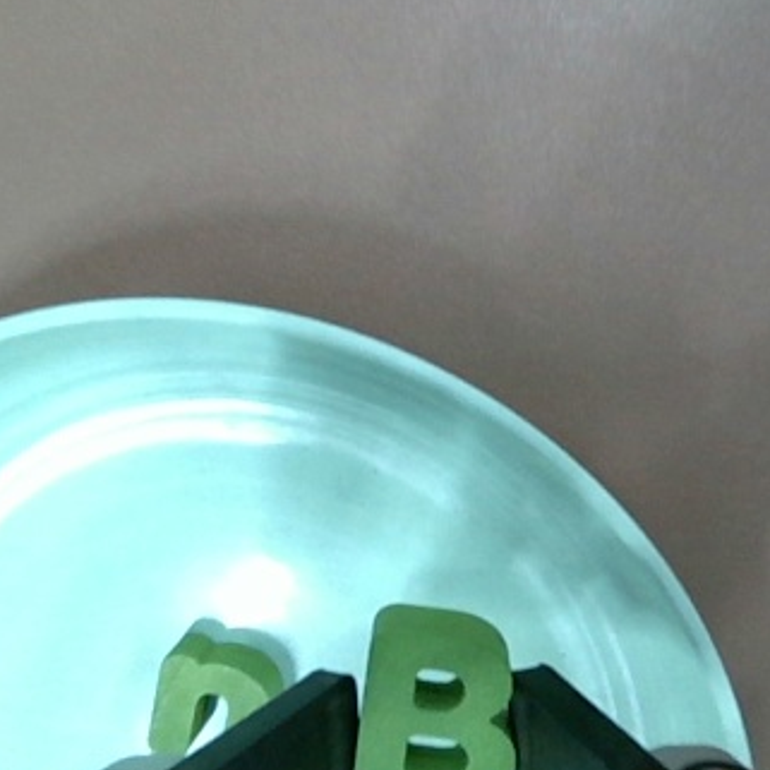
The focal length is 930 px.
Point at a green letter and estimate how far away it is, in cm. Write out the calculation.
Pixel: (435, 747)
Edges: (362, 700), (505, 717)
Apparent span = √((505 − 362)² + (717 − 700)²) = 144 px
Physical span ≈ 2.2 cm
Distance = focal length × physical span ÷ apparent span = 930 × 2.2 ÷ 144 = 14.2 cm
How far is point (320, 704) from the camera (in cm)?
13.6
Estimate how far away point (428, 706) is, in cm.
14.0
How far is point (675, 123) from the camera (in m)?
0.157
